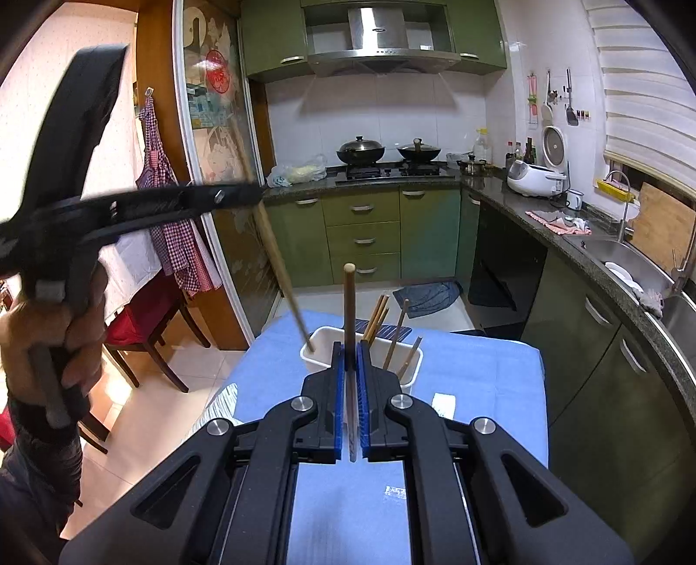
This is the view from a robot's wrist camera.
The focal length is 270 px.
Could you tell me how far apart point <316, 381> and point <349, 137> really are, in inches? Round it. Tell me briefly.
The distance of point <316, 381> from point <349, 137> is about 82in.

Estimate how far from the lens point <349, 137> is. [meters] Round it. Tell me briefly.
From the lens, point <349, 137> is about 1.82m away.

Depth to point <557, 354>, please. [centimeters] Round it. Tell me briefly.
From where the picture was taken, point <557, 354> is about 69cm away.

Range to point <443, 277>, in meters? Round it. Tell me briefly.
The camera sees point <443, 277> at a depth of 1.87m.

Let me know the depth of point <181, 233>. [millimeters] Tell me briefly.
Along the camera's viewing axis, point <181, 233> is 1054mm out.

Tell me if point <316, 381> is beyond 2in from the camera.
Yes.

